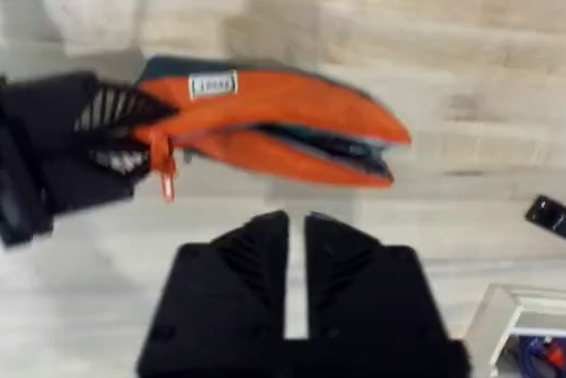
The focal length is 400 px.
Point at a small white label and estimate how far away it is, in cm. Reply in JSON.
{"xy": [216, 83], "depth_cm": 30.9}
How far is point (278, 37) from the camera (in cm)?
34.5
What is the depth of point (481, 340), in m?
0.527
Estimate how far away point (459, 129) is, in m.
0.416
